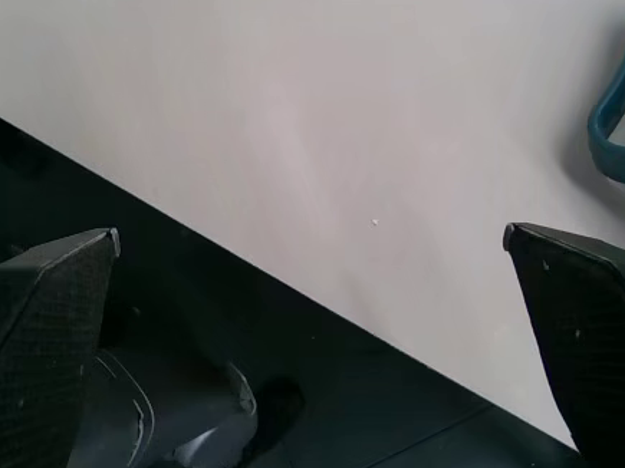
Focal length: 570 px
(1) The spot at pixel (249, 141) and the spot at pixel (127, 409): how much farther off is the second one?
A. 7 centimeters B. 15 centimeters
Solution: B. 15 centimeters
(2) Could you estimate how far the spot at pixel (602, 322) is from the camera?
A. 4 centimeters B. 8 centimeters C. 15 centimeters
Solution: B. 8 centimeters
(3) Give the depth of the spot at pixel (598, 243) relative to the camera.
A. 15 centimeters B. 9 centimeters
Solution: B. 9 centimeters
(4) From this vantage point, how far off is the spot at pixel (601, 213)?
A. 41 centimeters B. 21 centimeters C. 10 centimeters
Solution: B. 21 centimeters
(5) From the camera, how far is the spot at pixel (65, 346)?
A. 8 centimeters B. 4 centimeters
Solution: A. 8 centimeters
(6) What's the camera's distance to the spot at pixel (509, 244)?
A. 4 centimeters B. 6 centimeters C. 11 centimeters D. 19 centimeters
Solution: C. 11 centimeters
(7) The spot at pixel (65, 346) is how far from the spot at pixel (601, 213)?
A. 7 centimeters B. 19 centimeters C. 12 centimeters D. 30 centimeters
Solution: B. 19 centimeters
